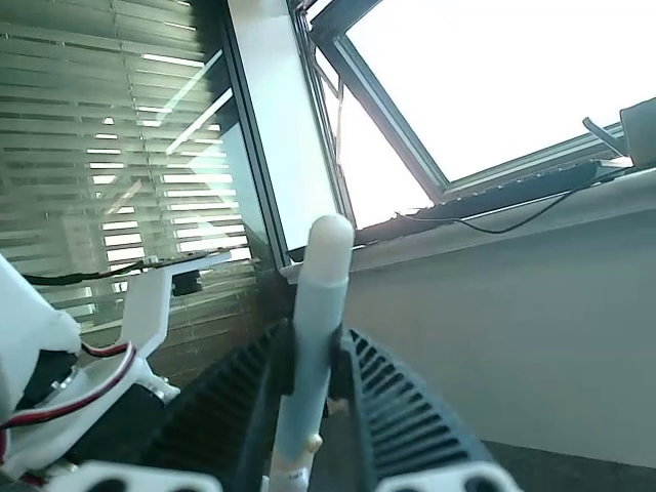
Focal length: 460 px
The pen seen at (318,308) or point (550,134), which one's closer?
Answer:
the pen seen at (318,308)
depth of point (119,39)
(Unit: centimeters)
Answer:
72.2 centimeters
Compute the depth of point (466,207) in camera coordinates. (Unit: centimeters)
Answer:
47.9 centimeters
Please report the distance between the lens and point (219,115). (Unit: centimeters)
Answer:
80.0 centimeters
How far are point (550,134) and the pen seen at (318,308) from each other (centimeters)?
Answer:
80.1 centimeters
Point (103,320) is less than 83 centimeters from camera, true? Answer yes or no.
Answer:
yes
